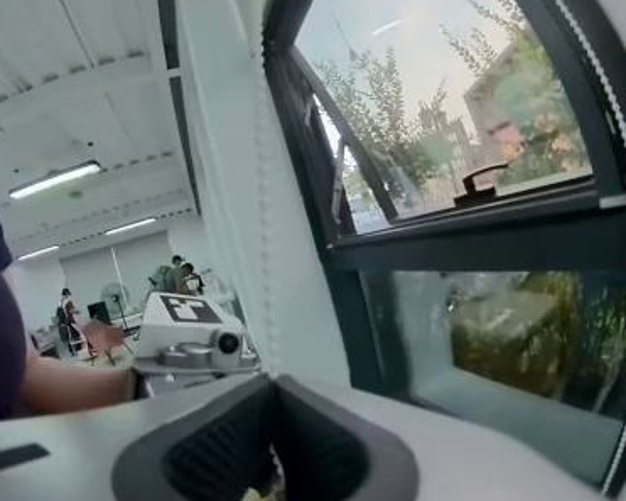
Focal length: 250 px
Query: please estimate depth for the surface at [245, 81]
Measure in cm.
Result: Its depth is about 75.9 cm.
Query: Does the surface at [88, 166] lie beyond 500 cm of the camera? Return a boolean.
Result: False
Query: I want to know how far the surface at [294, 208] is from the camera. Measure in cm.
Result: It's roughly 80.4 cm from the lens.
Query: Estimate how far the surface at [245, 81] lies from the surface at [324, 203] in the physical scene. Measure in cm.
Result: 50.6 cm or so.
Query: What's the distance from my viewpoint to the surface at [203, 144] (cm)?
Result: 161.9 cm, roughly.
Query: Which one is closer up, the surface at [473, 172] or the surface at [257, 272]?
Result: The surface at [473, 172] is closest.
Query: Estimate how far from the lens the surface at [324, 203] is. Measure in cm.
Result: The depth is 81.1 cm.
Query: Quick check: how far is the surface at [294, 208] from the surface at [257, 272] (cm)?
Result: I'd say 23.6 cm.
